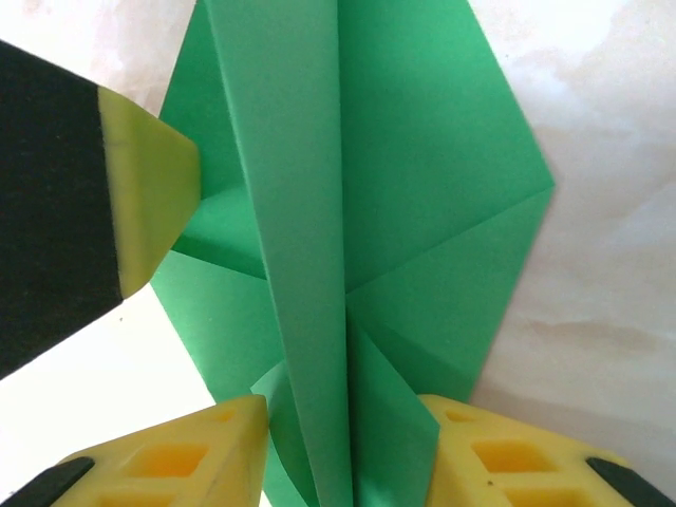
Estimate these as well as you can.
Q1. What distance is pixel x=506, y=60 from the camera at? No need to be exact.
A1. 3 inches

Q2. Taking depth into account, what's the distance between pixel x=261, y=476 and pixel x=157, y=26? No need to be exact.
A2. 6 inches

Q3. Give me the range from the camera to pixel x=157, y=26. No need to be exact.
A3. 6 inches

Q4. Next: pixel x=24, y=316 or pixel x=261, y=476, which is closer to the camera?
A4. pixel x=24, y=316

Q5. Is the separation between pixel x=552, y=379 and the camera under 1 inch? Return a boolean.
A5. false

Q6. what is distance between pixel x=506, y=60 and pixel x=24, y=316
No need to be exact.
A6. 4 inches

